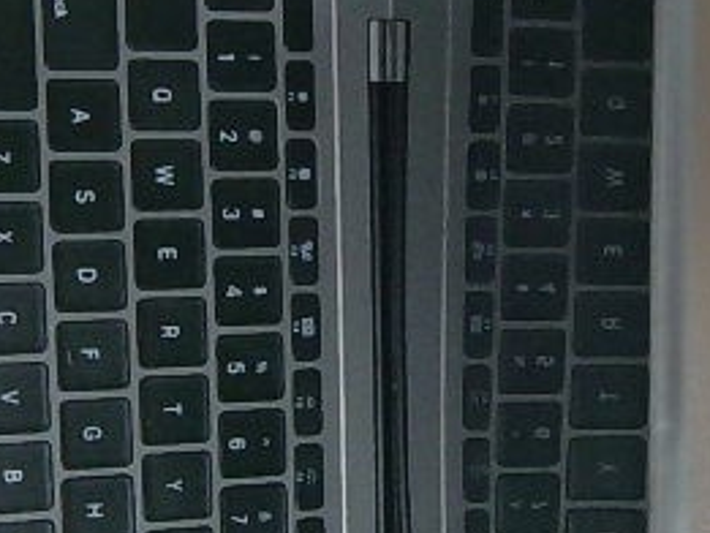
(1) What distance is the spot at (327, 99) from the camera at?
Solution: Approx. 32.1 cm.
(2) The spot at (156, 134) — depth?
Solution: Approx. 31.6 cm.
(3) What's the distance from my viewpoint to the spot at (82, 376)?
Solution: Approx. 31.5 cm.
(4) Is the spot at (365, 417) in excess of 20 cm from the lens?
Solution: Yes.
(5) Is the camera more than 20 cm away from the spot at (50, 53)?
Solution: Yes.
